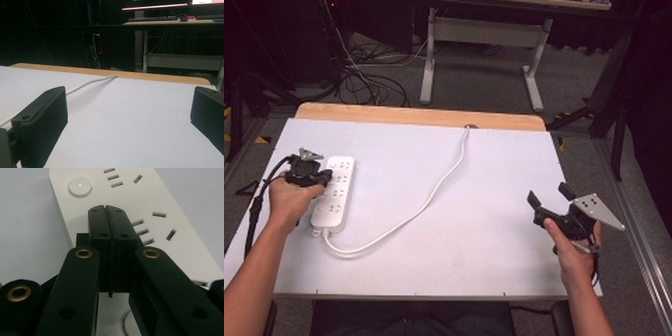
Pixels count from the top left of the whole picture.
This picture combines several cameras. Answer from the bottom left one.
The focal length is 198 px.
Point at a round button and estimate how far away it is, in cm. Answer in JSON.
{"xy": [80, 187], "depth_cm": 12.9}
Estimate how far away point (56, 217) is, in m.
0.16
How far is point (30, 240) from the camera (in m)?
0.15
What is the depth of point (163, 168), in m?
0.17
